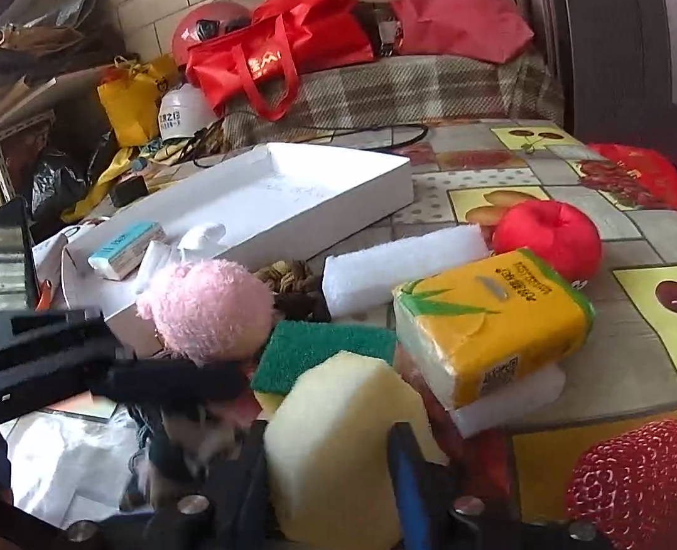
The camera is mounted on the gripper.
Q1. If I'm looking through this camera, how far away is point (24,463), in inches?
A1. Roughly 6.3 inches

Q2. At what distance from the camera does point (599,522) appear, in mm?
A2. Roughly 95 millimeters

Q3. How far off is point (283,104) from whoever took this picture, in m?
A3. Roughly 0.748 meters

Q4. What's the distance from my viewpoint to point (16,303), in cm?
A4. Roughly 31.1 centimeters

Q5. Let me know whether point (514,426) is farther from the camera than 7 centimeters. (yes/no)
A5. Yes

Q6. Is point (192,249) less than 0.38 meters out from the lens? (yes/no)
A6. Yes

